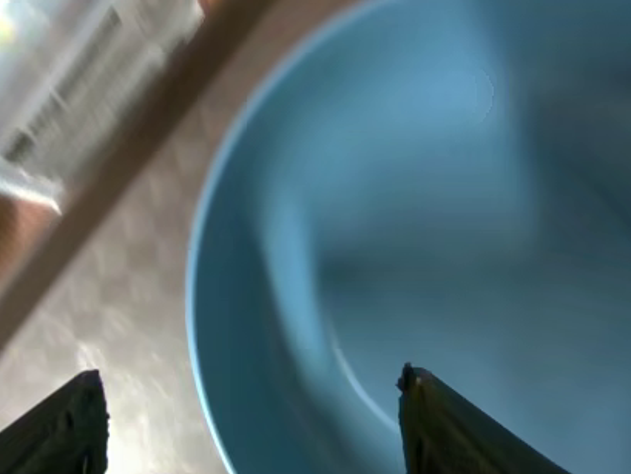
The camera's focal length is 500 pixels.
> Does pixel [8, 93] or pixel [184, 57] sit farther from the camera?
pixel [184, 57]
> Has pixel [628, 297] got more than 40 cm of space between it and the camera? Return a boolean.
false
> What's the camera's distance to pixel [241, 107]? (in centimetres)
20.0 cm
